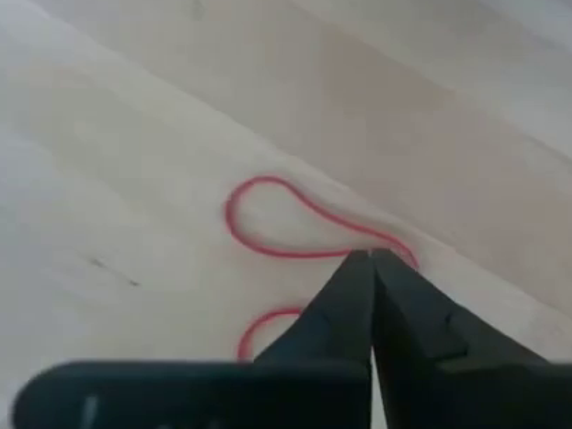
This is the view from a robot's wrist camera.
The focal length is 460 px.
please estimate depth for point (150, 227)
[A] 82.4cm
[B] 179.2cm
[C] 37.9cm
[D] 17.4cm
D
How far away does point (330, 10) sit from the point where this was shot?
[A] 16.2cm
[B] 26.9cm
A
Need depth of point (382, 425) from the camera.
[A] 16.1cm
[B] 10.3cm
A
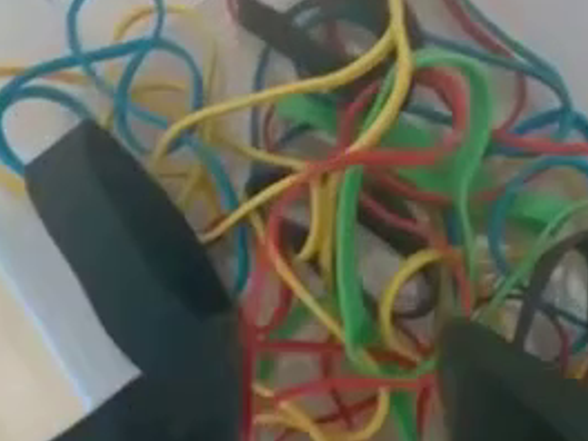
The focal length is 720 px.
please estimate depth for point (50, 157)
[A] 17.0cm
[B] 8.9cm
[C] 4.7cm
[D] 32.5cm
A
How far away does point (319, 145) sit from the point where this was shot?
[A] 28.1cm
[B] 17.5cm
B
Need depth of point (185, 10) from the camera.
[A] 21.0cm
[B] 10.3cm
A
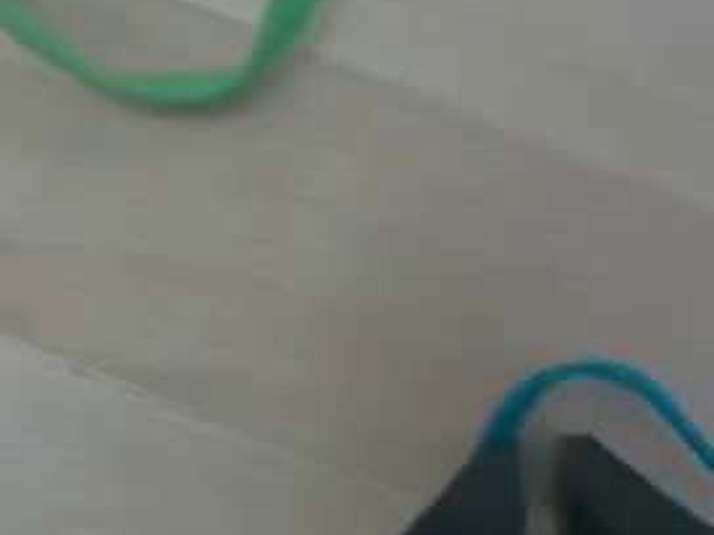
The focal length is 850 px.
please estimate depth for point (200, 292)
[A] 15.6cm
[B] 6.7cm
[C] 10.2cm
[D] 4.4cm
C
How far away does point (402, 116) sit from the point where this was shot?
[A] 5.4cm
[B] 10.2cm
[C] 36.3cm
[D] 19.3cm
B
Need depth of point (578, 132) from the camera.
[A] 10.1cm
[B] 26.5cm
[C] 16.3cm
A
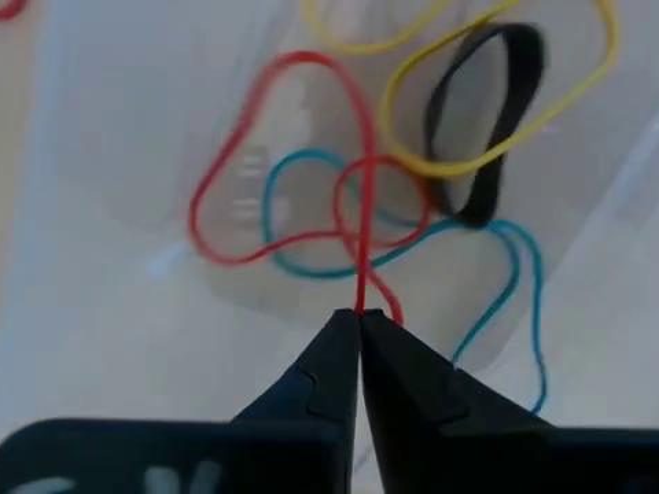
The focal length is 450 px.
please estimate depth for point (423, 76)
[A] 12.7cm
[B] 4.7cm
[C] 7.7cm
A
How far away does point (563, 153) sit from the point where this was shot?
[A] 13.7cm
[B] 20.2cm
A
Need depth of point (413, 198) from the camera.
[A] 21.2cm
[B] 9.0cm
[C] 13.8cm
C
